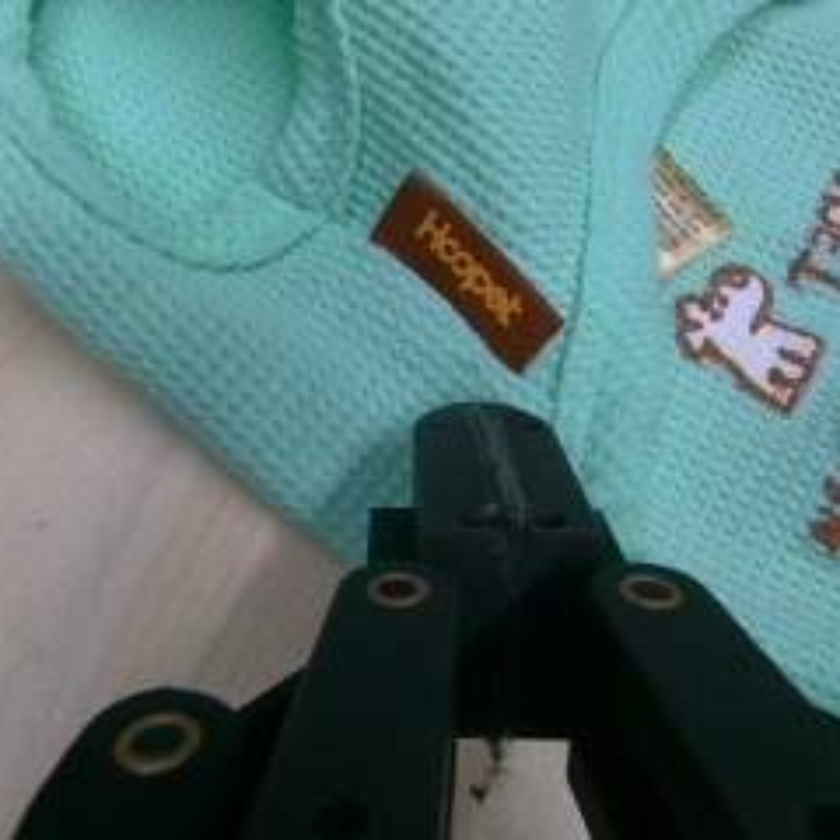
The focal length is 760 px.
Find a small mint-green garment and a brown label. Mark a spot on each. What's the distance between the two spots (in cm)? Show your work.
Small mint-green garment: pixel (169, 148), depth ~ 10.0 cm
Brown label: pixel (428, 232), depth ~ 9.8 cm
Gap in the image plane ~ 3.6 cm
Depth gap = 10.0 - 9.8 = 0.2 cm
Straight-line distance = sqrt(gap in the image plane**2 + depth gap**2) = sqrt(3.6**2 + 0.2**2) = 3.6 cm
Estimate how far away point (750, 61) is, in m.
0.143
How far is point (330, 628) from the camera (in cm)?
6.4
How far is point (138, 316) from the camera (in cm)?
10.8
